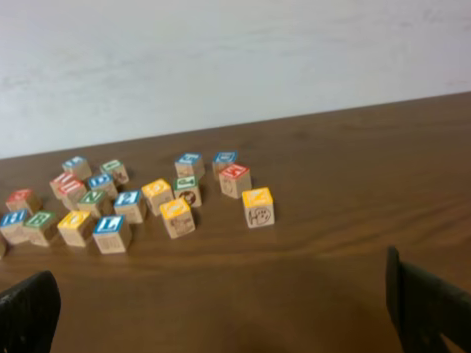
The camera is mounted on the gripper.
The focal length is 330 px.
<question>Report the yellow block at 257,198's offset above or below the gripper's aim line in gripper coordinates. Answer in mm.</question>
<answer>down 95</answer>
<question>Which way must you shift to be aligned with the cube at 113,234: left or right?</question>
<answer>left</answer>
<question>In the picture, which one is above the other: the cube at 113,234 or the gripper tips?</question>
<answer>the cube at 113,234</answer>
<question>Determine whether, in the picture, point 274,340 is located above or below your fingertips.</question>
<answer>below</answer>
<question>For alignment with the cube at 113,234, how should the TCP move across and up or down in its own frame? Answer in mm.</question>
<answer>left 111 / down 127</answer>
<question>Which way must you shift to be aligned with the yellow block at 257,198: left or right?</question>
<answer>right</answer>
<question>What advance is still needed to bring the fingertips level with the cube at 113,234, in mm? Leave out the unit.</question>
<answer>218</answer>
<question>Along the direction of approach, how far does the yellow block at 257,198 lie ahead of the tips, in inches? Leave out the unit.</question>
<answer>9.5</answer>
